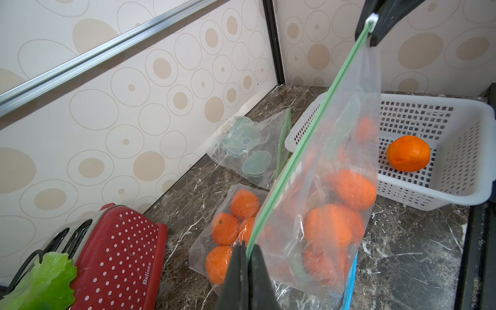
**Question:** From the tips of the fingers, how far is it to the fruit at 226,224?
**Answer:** 0.330 m.

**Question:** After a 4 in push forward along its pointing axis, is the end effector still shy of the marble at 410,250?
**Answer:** Yep.

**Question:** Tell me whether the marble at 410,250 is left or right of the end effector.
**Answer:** Right.

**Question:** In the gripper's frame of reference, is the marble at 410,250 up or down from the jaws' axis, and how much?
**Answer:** 0.206 m down.

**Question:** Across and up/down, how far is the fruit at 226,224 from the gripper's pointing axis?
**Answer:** 0.046 m left; 0.232 m down.

